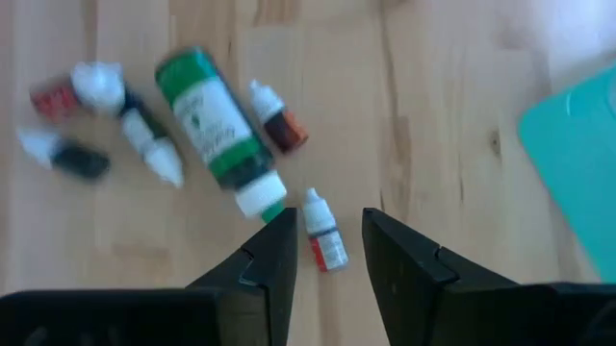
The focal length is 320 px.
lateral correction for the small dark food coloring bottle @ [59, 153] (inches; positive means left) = 6
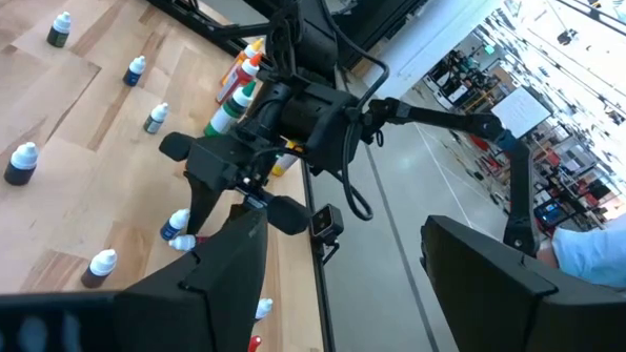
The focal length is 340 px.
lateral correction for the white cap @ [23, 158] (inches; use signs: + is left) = 10
